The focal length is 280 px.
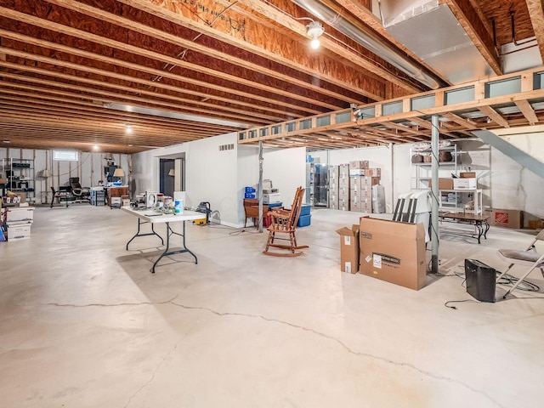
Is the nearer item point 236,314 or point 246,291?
point 236,314

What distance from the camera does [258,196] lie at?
22.3ft

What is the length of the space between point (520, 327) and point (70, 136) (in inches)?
415

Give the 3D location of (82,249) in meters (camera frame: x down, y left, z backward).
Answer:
(0.80, 3.34, -5.00)

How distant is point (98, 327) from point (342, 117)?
431 centimetres

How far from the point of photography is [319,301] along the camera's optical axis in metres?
2.90

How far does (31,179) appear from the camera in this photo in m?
12.9

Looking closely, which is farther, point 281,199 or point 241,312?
point 281,199

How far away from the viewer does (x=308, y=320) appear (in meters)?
2.51

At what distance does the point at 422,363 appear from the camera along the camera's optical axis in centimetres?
193

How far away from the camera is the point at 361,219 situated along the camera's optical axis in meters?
3.67

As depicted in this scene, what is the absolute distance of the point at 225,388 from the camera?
1.69 metres

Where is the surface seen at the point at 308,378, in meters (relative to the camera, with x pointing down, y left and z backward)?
(1.10, -0.23, -1.78)

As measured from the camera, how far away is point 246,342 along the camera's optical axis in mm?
2156

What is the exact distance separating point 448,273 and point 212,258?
11.0 feet

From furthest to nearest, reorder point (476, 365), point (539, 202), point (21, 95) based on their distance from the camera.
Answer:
point (539, 202), point (21, 95), point (476, 365)

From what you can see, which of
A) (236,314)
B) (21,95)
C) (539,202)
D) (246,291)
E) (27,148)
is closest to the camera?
(236,314)

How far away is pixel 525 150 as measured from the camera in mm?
5578

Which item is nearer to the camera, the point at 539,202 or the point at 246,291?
the point at 246,291

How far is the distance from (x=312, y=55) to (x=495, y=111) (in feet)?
9.13

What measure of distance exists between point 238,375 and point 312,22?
2519 millimetres

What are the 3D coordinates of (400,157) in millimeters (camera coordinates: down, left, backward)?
(-1560, -4335, -9523)

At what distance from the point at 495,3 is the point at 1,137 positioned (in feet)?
39.0
